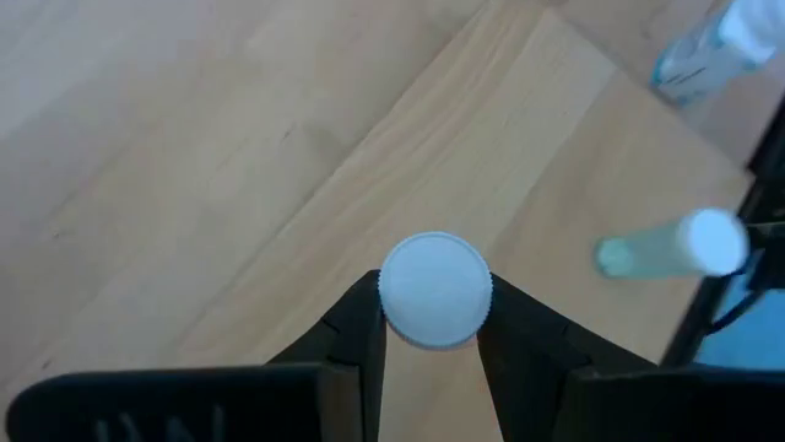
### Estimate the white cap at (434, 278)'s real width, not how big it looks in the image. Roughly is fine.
26 millimetres

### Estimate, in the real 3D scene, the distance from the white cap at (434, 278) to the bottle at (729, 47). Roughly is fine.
286 millimetres

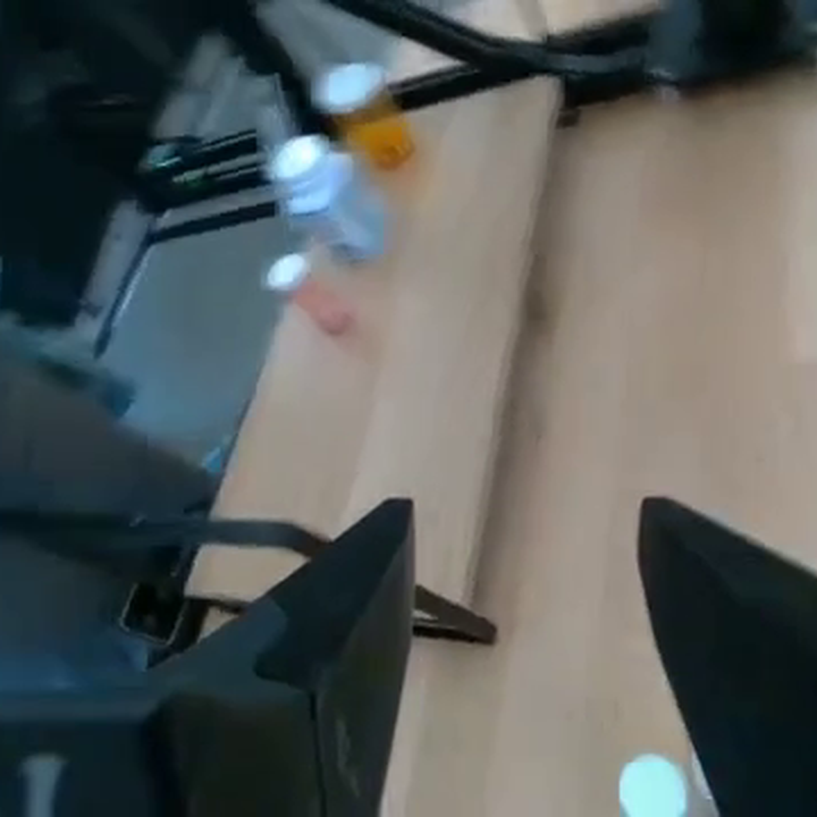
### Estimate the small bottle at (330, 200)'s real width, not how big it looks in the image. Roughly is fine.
60 millimetres

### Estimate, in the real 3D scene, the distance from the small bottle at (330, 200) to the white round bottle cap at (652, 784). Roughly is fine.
395 millimetres

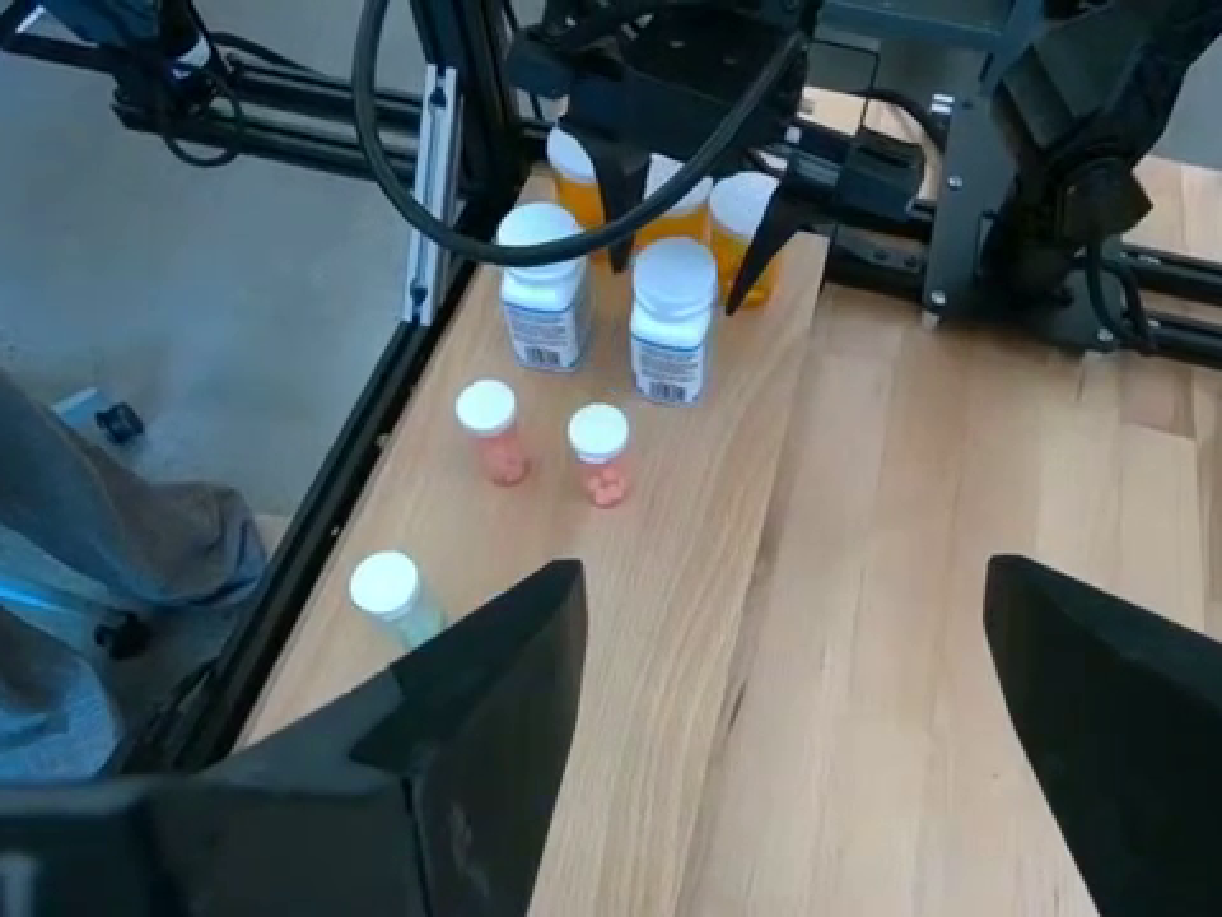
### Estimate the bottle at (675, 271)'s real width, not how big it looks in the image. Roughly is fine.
36 millimetres

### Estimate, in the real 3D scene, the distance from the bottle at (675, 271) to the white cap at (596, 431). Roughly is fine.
85 millimetres

